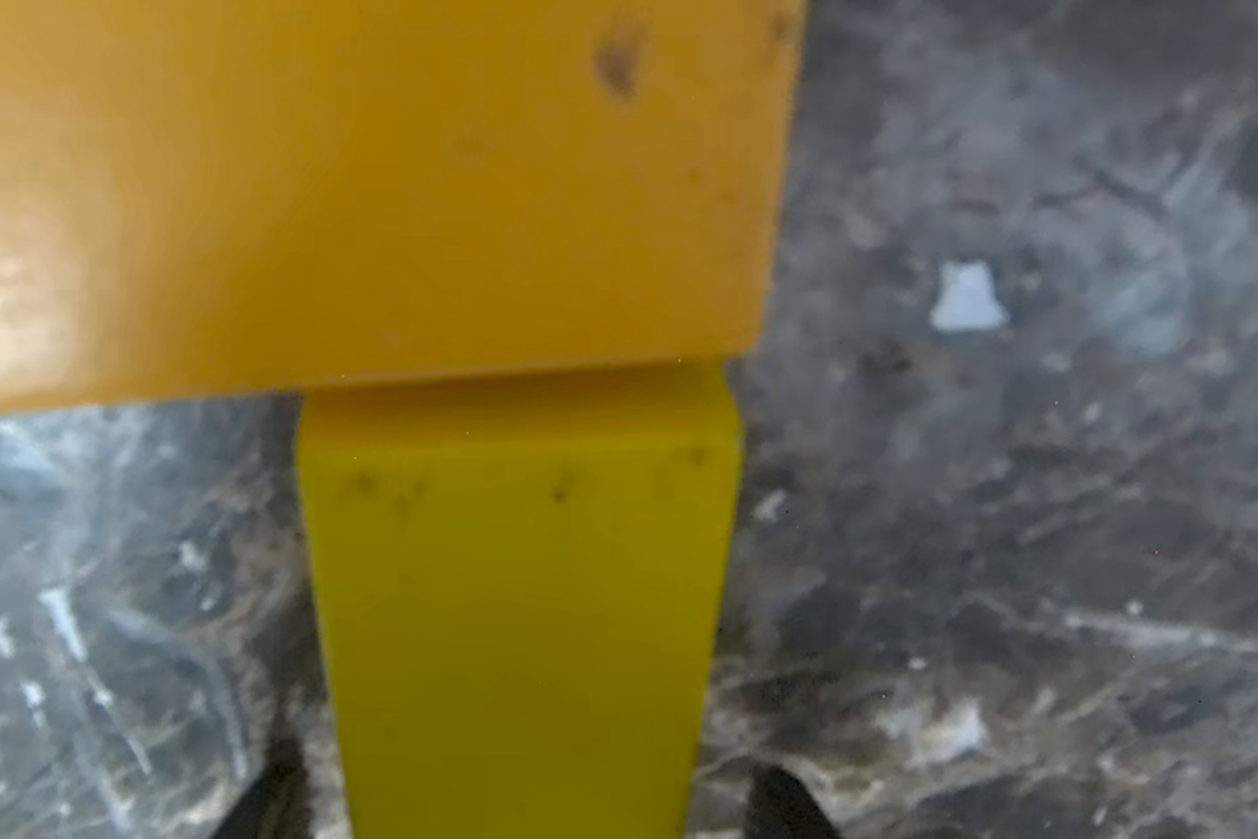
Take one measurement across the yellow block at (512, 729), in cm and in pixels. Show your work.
True span ~ 2.9 cm
Opposite edges: (341, 743), (699, 715)
Apparent span = sqrt((699 - 341)**2 + (743 - 715)**2) = 359 px
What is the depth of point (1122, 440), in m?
0.083
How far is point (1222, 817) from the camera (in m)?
0.116
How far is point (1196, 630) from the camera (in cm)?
9.7
